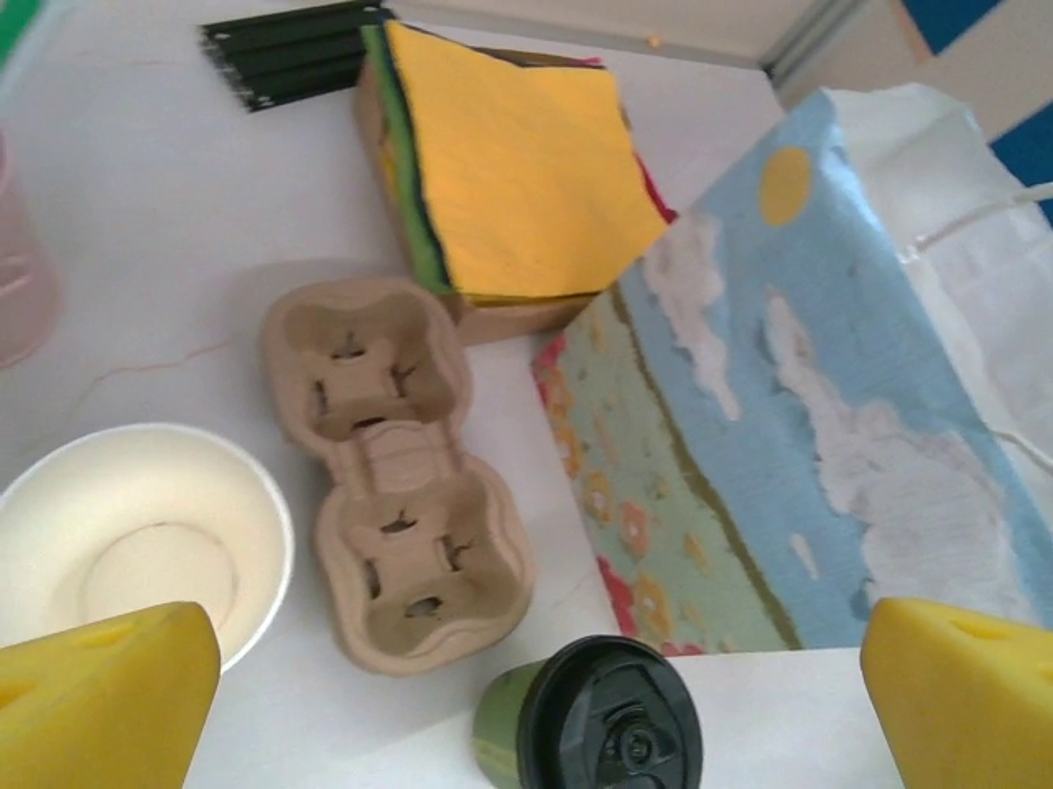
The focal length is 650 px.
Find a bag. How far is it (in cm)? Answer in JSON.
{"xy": [787, 406], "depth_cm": 26.9}
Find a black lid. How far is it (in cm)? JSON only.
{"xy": [609, 722], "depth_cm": 26.6}
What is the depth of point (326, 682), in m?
0.34
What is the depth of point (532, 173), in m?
0.46
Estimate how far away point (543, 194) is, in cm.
45.6
